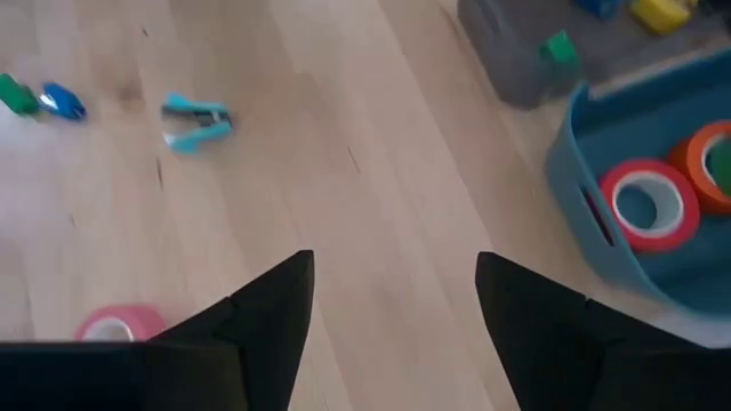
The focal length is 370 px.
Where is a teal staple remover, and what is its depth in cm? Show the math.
Location: (195, 120)
Edges: (188, 154), (200, 101)
Size in pixels = √((200 − 188)² + (154 − 101)²) = 54 px
Real size ≈ 4.7 cm
Depth = focal length × real size / size in pixels = 370 × 4.7 / 54 = 32.2 cm
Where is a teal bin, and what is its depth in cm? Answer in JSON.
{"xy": [571, 171], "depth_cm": 22.5}
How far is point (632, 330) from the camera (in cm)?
6.2
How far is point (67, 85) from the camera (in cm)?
35.9
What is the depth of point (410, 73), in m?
0.317
